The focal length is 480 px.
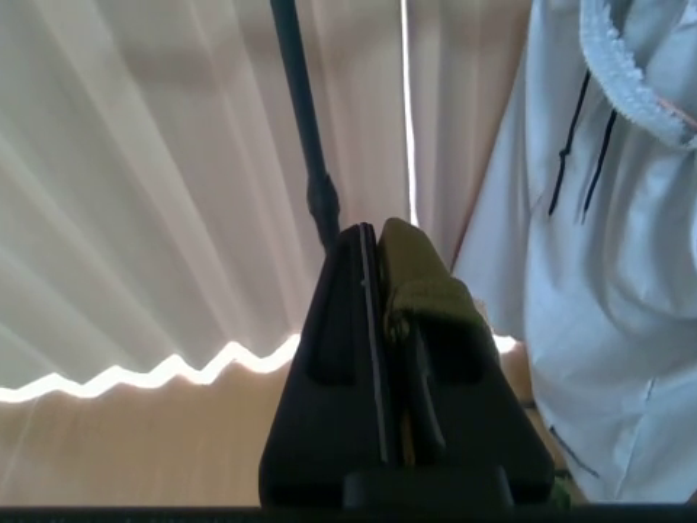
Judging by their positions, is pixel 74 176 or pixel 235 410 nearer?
pixel 74 176

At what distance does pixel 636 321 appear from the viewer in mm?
524

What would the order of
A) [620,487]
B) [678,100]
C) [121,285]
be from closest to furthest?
[678,100] → [620,487] → [121,285]

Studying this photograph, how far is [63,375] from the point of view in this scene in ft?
4.036

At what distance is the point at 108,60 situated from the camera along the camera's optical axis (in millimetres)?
588

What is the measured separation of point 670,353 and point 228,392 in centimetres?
100.7

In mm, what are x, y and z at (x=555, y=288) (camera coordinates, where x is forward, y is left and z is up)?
(655, -286, -37)

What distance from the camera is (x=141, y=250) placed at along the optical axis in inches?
33.72

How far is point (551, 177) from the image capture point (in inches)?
22.28

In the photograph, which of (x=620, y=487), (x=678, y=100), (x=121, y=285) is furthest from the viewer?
(x=121, y=285)

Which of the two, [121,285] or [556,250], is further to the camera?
[121,285]

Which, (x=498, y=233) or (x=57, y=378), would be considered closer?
(x=498, y=233)

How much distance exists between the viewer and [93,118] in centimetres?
64.8

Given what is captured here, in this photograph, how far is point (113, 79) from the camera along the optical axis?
606mm

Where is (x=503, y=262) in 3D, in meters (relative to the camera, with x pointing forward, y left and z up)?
(0.849, -0.277, -0.001)

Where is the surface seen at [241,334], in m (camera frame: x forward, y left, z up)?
(1.111, 0.254, -0.173)

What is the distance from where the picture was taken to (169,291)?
0.959 meters

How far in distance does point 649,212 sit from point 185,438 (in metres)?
1.111

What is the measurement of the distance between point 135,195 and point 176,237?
0.110 m

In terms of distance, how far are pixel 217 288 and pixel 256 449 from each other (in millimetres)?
434

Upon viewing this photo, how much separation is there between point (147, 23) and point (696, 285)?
0.637 meters

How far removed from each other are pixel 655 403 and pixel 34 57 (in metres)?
0.832

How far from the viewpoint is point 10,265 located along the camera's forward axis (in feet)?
2.853
